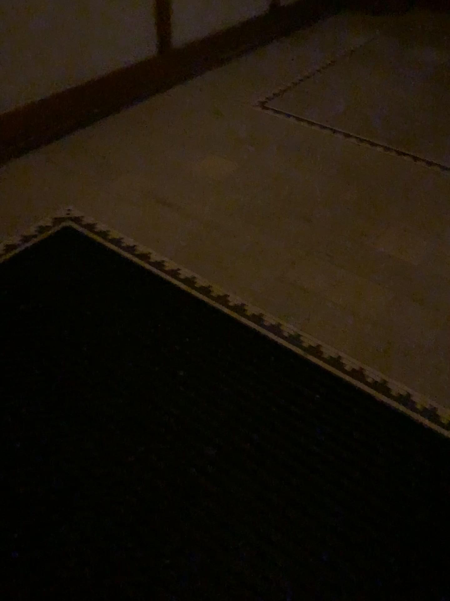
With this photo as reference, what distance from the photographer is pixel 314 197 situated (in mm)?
2391

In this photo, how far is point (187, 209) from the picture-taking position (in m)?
2.26

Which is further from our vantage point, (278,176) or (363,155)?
(363,155)

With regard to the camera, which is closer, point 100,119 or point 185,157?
point 185,157

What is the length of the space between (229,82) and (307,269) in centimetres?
194

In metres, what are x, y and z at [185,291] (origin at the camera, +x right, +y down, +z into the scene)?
(-0.15, -0.01, 1.87)

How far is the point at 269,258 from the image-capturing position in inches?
80.5

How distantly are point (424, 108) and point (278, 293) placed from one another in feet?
6.81

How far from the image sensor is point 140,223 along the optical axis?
217 centimetres

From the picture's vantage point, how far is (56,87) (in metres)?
2.60

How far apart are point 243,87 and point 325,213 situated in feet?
4.86

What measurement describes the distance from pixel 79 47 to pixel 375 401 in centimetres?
231

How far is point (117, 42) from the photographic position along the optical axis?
2799 mm

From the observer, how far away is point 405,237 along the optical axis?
7.19ft

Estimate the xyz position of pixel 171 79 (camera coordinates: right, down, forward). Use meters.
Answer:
(-0.35, -1.40, 3.25)

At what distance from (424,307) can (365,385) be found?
0.48 metres

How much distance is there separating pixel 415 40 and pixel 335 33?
67cm

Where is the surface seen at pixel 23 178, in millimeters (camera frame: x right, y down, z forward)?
(-964, -555, 2396)

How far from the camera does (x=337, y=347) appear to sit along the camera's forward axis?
5.58 feet

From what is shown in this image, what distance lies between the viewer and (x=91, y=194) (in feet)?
7.58
